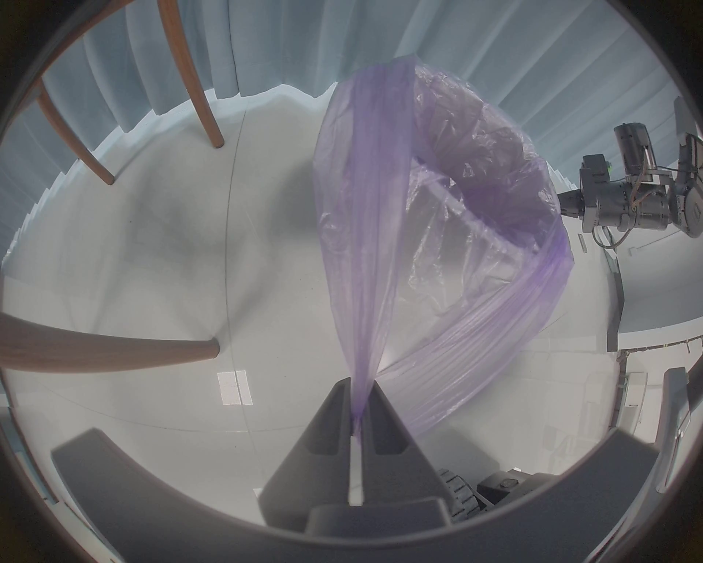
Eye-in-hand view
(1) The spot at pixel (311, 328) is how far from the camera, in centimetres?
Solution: About 28.4 cm.
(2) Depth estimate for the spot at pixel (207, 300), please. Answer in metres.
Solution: Maybe 0.259 m.
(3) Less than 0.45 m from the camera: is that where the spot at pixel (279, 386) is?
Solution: Yes.
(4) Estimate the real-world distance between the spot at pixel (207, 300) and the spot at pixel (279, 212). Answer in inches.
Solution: Close to 7.5 in.
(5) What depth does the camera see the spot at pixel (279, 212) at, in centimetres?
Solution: I'd estimate 31.2 cm.
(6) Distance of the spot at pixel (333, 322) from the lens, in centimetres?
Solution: 29.3 cm or so.
